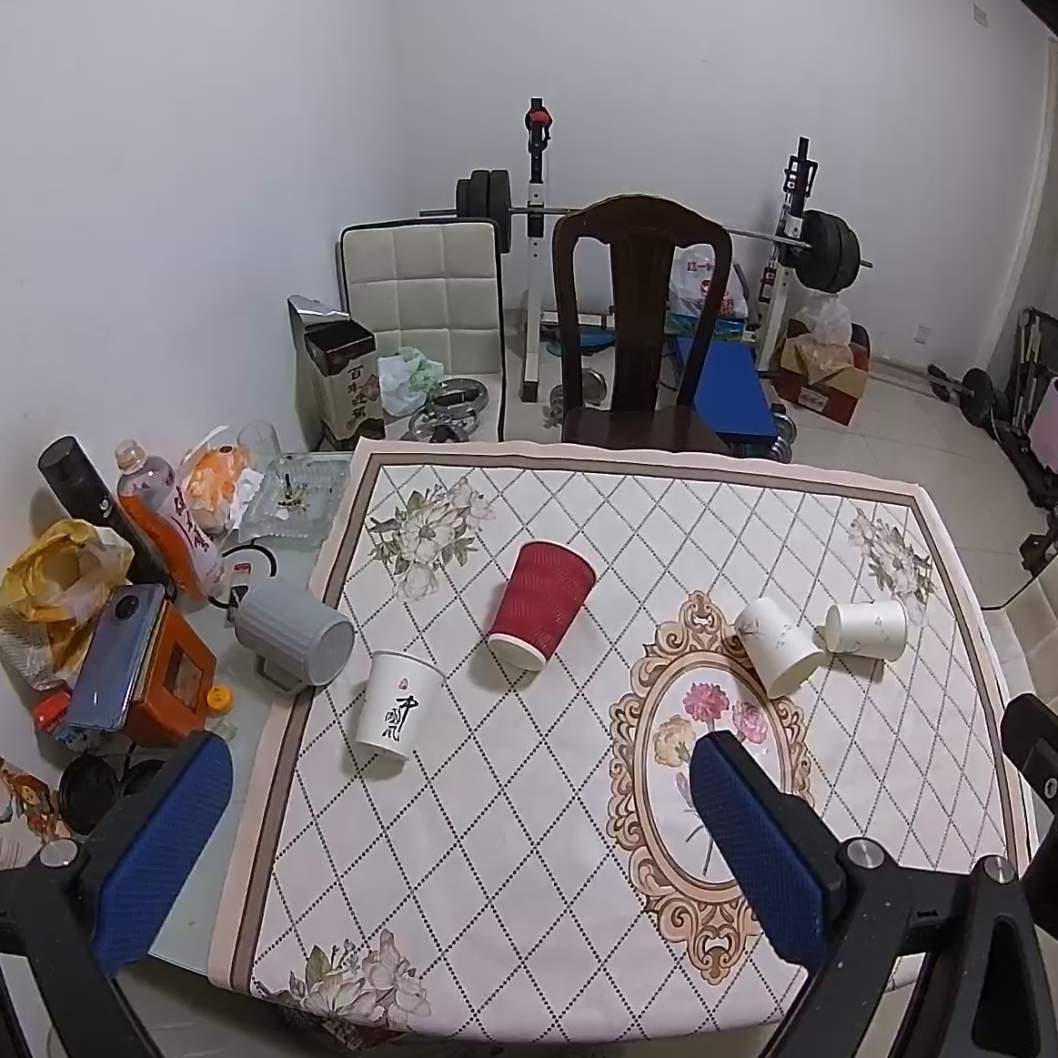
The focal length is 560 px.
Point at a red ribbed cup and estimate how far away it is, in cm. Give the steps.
Location: (540, 609)
Edge pixels: (506, 669), (566, 548)
Size in pixels = sqrt((566 - 506)**2 + (669 - 548)**2) = 135 px
Real size ~ 13.1 cm
Depth = focal length * real size / size in pixels = 560 * 13.1 / 135 = 54.3 cm
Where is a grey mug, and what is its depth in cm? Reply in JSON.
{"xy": [295, 632], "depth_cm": 50.0}
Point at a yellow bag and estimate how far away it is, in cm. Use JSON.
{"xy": [58, 582], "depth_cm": 45.3}
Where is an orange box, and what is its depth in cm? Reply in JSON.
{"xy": [172, 687], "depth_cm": 47.7}
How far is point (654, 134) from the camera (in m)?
1.51
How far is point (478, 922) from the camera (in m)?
0.40
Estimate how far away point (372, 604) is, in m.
0.60
